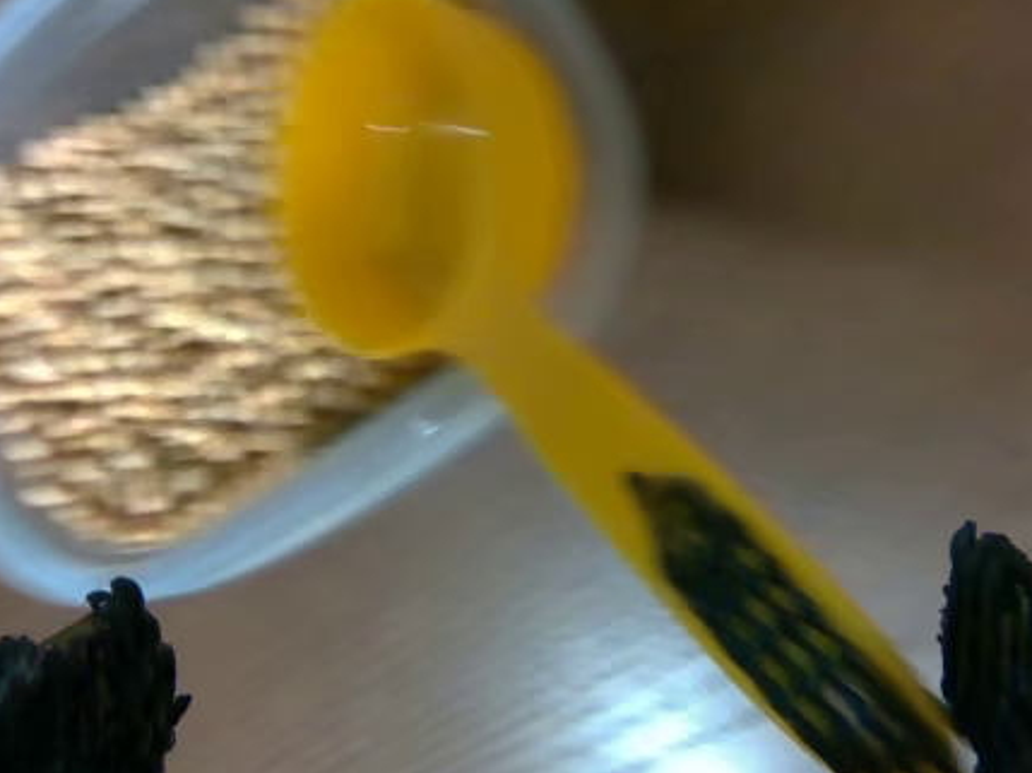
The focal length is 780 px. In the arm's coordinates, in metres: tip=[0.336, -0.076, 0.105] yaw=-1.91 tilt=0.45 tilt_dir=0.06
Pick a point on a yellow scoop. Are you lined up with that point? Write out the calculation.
Yellow scoop: pixel (429, 184)
Spot straight below the gripper: (609, 488)
Offset right in the picture: about -0.029 m
Offset up in the picture: about 0.067 m
Picture right, in the arm's axes = (cos(yaw), sin(yaw)) = (cos(-1.91), sin(-1.91)) = (-0.333, -0.943)
Picture up, in the arm's axes = (-sin(yaw), cos(yaw)) = (0.943, -0.333)
Move = offset right * picture right + offset up * picture up = -0.029 * (-0.333, -0.943) + 0.067 * (0.943, -0.333) = (0.073, 0.005) m
New position = tip + move = (0.336, -0.076) + (0.073, 0.005) = (0.409, -0.071) m
Distance to move = sqrt(0.073^2 + 0.005^2) = 0.073 m
Lined up (within 0.02 m)? 0.073 >= 0.02, so no
